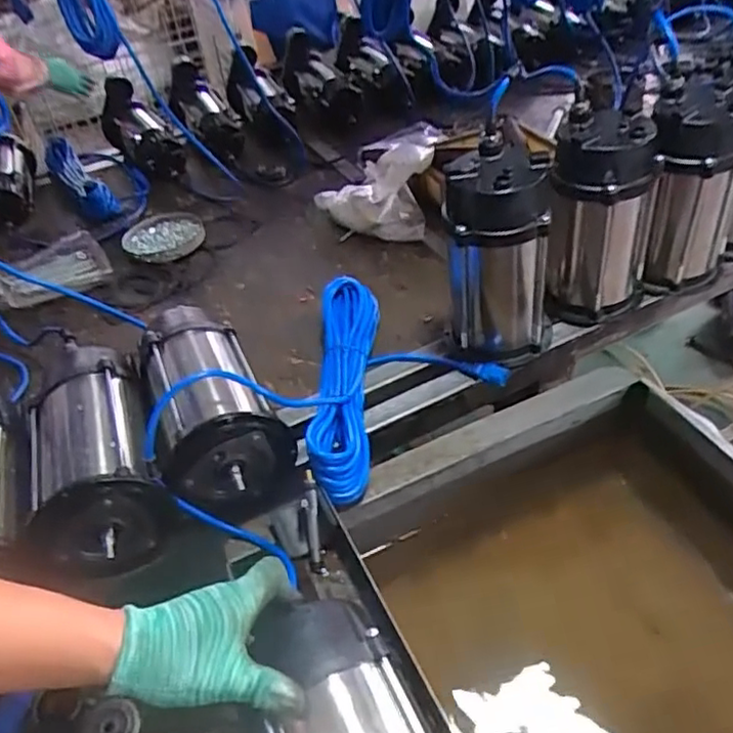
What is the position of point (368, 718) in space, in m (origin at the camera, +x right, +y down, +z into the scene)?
(0.001, 0.247, 0.456)

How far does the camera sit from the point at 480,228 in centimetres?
73.7

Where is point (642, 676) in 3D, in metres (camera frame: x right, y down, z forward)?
(0.316, 0.354, 0.742)

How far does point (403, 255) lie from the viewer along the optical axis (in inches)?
40.47

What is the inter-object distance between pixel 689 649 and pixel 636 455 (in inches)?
8.93

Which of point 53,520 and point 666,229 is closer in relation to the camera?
point 53,520

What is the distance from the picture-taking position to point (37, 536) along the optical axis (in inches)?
24.74

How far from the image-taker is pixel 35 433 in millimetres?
716

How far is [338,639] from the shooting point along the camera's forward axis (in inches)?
19.56

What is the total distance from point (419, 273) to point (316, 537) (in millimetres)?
484

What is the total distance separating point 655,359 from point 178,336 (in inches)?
61.53

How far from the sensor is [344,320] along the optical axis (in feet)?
2.914

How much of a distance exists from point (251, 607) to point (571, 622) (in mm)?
472

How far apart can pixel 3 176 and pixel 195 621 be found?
1047 millimetres

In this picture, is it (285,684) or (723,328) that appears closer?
(285,684)

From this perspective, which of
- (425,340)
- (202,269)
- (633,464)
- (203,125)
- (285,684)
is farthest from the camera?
(203,125)

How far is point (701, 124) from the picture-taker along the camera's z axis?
754 millimetres

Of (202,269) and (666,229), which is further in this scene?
(202,269)

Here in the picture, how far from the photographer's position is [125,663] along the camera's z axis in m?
0.429

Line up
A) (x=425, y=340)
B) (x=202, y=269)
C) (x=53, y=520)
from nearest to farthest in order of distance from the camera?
(x=53, y=520)
(x=425, y=340)
(x=202, y=269)

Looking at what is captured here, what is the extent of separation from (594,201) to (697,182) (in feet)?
0.452

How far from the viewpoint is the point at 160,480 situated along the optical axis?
64.3 centimetres

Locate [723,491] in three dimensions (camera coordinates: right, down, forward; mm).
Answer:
(420, 148, 763)
